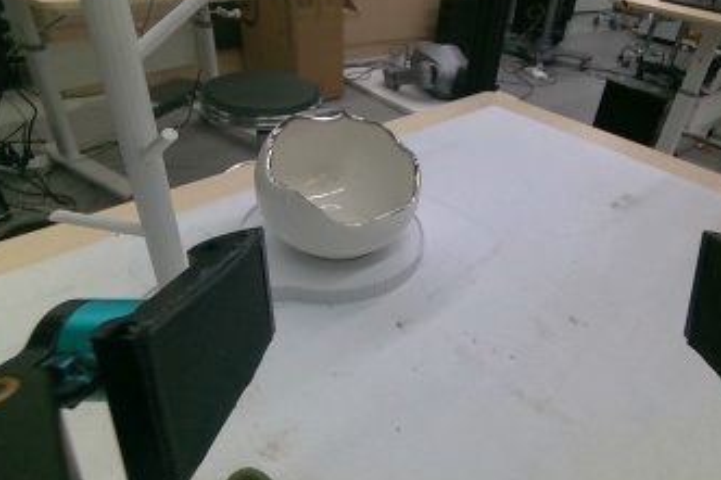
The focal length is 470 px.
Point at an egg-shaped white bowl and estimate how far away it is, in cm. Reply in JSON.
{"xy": [337, 168], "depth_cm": 43.5}
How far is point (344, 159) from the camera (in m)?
0.43
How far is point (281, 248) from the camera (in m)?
0.40
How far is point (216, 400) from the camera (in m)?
0.07
